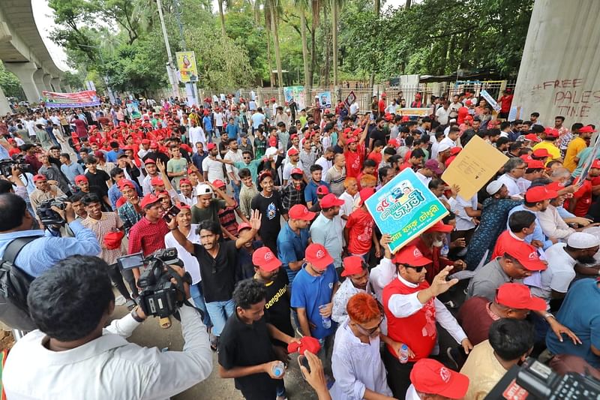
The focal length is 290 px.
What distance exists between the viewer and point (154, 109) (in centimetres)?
2538

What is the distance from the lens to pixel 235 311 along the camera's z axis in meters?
2.28

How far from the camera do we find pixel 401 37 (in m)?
16.7

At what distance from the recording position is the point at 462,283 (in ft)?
14.8

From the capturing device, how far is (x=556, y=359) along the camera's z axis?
221 cm

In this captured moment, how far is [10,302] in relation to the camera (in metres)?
2.40

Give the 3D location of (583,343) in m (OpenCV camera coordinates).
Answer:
(2.29, 1.16, 2.35)

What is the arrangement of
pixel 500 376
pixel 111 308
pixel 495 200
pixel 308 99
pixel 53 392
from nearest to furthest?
pixel 53 392
pixel 111 308
pixel 500 376
pixel 495 200
pixel 308 99

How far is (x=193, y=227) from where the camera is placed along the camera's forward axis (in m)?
3.81

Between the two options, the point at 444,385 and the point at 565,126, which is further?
the point at 565,126

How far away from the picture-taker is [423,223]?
3023 mm

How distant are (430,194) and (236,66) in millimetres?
28824

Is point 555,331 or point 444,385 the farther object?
point 555,331

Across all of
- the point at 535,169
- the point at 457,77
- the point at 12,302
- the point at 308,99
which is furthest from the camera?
the point at 308,99

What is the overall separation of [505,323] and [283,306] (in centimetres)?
180

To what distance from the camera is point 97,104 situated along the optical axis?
89.6 ft

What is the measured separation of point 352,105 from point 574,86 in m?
8.00

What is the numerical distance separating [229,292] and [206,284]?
0.26 m

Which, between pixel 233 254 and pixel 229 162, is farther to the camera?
pixel 229 162

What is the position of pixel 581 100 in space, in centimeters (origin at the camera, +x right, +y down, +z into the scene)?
(957, -336, 988)

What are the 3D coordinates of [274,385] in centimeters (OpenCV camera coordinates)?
(-23, 166, 261)

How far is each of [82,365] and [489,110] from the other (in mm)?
12728

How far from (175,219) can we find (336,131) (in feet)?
21.3
